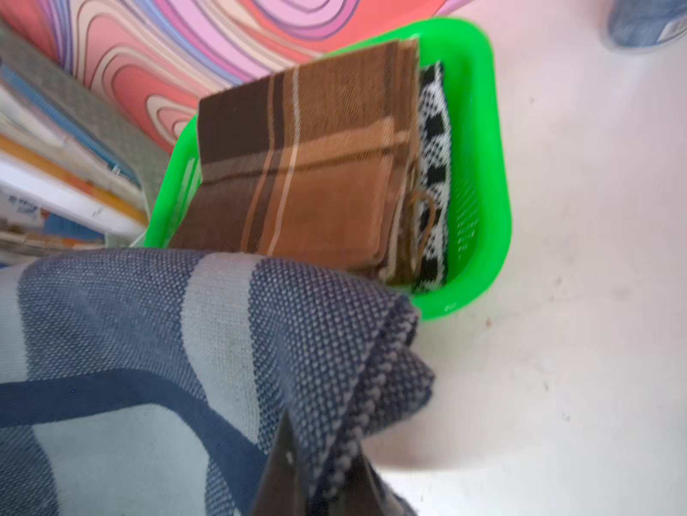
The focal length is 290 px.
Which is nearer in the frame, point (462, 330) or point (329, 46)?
point (462, 330)

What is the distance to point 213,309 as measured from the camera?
0.378ft

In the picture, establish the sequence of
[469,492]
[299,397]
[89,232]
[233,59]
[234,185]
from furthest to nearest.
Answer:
1. [233,59]
2. [89,232]
3. [234,185]
4. [469,492]
5. [299,397]

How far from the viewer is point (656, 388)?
0.727 feet

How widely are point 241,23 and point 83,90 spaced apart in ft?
0.84

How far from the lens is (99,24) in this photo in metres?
0.38

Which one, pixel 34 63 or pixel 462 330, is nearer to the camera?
pixel 462 330

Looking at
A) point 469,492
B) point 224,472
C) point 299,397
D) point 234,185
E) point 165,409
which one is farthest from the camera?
point 234,185

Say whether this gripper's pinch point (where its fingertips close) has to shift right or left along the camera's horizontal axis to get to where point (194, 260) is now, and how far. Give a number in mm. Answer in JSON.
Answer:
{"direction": "left", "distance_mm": 63}

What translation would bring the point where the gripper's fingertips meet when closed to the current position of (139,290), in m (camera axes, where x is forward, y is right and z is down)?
(0.035, -0.091, -0.036)

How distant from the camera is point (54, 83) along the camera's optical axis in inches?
14.04

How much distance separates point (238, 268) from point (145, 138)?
1.792ft

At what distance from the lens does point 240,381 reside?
11.2 centimetres

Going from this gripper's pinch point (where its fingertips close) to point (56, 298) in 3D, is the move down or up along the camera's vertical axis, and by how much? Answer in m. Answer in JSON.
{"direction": "up", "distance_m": 0.030}

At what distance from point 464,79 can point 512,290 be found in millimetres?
185

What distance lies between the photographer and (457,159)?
0.885 ft

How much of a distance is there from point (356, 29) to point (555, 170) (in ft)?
1.11

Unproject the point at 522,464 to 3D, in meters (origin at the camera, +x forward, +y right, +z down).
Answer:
(0.231, 0.136, 0.148)

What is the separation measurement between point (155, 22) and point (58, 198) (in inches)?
10.26

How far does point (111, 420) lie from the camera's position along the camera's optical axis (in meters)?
0.15

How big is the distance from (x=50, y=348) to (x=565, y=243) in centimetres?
38.3

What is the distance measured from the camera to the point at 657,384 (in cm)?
22.2

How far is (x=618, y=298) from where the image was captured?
9.68 inches

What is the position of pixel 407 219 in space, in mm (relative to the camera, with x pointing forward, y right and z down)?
(243, 52, -29)

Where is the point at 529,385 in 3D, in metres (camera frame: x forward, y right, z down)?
(0.246, 0.151, 0.097)

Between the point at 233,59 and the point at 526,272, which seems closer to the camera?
the point at 526,272

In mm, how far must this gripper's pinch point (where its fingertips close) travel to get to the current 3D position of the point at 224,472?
68
